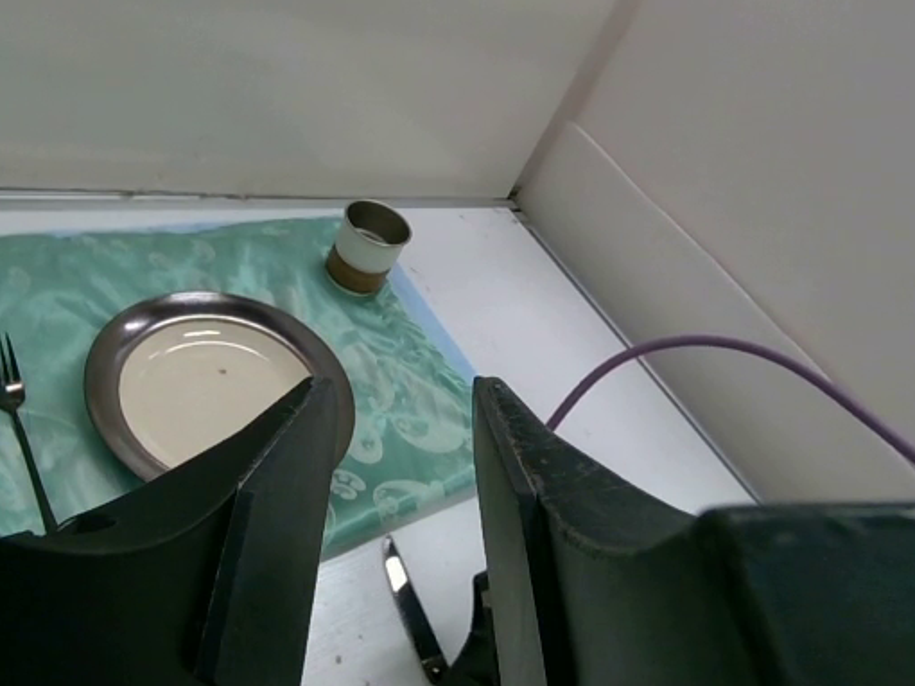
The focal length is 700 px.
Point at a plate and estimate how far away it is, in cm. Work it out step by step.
Pixel: (189, 365)
Endpoints: (85, 392), (344, 370)
Apparent size = sqrt((344 - 85)^2 + (392 - 370)^2) = 260 px
Physical size ≈ 21.8 cm
Depth = focal length * physical size / apparent size = 700 * 21.8 / 260 = 58.7 cm
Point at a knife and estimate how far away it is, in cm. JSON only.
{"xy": [435, 668], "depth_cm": 51.7}
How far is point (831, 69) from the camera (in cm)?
77.6
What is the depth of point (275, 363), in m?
0.641
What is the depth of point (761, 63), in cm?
83.3
